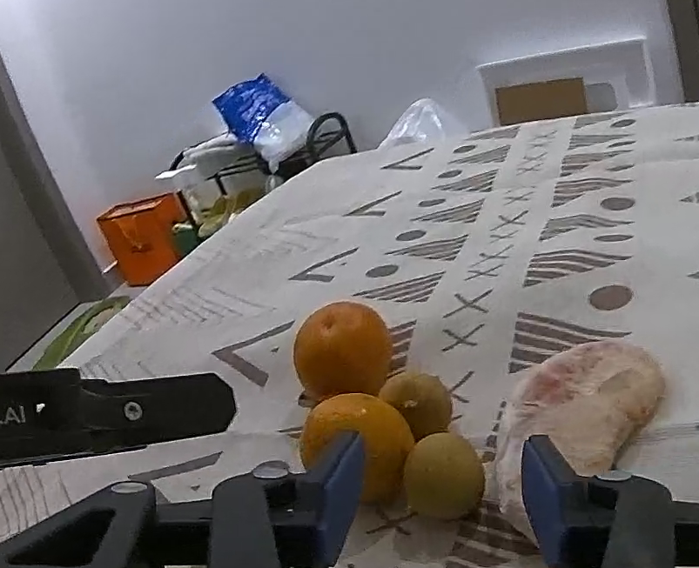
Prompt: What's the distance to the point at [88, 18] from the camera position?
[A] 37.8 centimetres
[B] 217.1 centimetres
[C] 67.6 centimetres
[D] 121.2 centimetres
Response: [B]

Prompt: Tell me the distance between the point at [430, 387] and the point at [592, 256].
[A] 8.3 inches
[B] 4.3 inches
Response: [B]

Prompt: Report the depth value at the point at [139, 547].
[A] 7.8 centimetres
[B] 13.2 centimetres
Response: [A]

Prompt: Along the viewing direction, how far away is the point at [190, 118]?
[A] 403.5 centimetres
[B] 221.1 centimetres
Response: [B]

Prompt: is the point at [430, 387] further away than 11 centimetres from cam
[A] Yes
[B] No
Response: [A]

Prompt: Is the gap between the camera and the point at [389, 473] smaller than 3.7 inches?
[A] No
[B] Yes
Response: [A]

